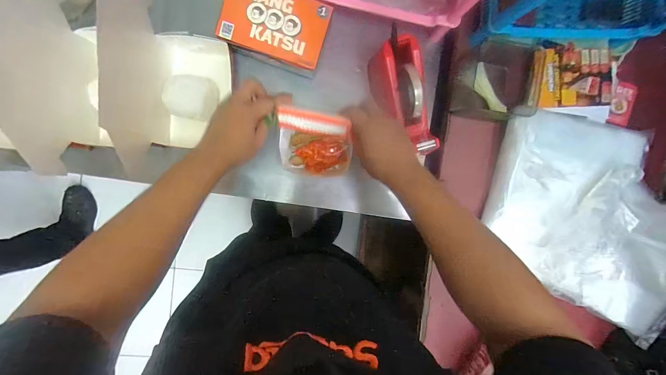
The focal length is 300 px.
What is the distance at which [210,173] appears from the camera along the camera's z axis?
1.266ft

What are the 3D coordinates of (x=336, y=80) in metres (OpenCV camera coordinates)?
(0.007, -0.202, 0.561)

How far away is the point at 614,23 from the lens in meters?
0.529

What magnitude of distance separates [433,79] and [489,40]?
0.372 ft

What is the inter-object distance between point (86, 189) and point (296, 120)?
1211 mm

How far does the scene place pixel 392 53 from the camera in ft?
1.541

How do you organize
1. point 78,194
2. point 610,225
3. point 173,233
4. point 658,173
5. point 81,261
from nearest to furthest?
point 81,261 → point 173,233 → point 610,225 → point 658,173 → point 78,194

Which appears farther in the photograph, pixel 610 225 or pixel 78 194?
pixel 78 194

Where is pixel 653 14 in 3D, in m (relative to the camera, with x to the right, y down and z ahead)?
(0.516, -0.278, 0.479)

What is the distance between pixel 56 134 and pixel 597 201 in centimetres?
88.7

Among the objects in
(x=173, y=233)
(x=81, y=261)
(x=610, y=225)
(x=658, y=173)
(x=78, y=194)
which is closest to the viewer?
(x=81, y=261)

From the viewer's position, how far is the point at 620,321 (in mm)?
559

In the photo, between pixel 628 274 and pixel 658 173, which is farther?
pixel 658 173

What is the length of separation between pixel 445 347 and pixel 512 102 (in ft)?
1.554

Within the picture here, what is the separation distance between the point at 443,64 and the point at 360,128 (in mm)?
283

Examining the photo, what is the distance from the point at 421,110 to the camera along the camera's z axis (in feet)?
1.626

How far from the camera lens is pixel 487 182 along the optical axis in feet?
1.843

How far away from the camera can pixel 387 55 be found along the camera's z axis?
1.560 feet

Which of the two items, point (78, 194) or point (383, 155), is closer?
point (383, 155)

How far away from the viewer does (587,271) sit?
1.614 feet

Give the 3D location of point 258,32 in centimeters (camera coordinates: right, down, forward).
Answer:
(-12.1, -25.3, 48.5)

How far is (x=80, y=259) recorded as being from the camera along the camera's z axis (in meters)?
0.289

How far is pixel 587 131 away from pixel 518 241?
0.236m
